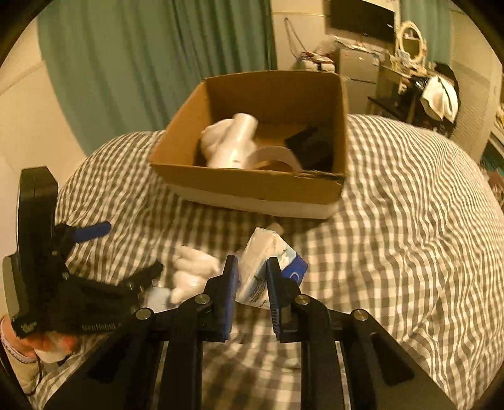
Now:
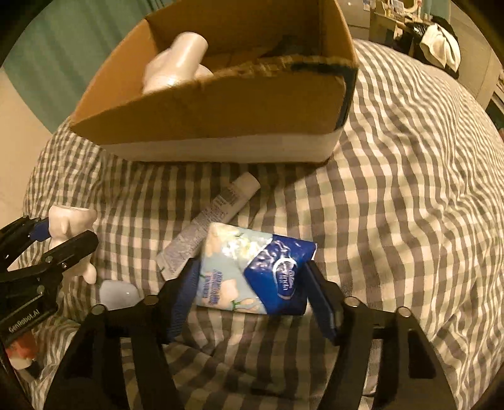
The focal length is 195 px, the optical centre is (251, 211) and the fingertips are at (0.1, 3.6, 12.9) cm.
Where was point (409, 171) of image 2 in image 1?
[383, 225]
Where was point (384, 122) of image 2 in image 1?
[371, 190]
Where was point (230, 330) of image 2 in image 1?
[256, 323]
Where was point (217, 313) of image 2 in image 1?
[250, 309]
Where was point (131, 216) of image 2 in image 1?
[183, 243]
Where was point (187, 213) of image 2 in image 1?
[230, 246]
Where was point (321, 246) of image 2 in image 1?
[322, 270]
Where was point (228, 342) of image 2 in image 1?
[255, 333]
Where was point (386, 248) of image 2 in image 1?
[363, 273]
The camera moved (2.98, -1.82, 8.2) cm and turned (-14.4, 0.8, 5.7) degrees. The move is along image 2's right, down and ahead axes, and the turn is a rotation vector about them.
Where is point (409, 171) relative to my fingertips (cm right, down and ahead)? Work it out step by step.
In image 1: (383, 225)
Lens distortion: too large to triangulate
Depth by eye ≈ 12.3 cm
Right of the camera ≈ 13.4 cm
Down from the camera ≈ -3.4 cm
Offset = (right, down, depth) − fingertips = (13.4, -3.4, 12.3) − (0.1, 3.6, 12.9) = (13.3, -7.0, -0.6) cm
Between the fingers? no
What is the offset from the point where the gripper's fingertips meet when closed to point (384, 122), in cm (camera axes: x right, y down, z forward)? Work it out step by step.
In image 1: (371, 190)
Lens distortion: too large to triangulate
Depth by eye ≈ 15.0 cm
Right of the camera ≈ 13.6 cm
Down from the camera ≈ -9.1 cm
Offset = (right, down, depth) − fingertips = (13.6, -9.1, 15.0) − (0.1, 3.6, 12.9) = (13.5, -12.7, 2.1) cm
Between the fingers? no
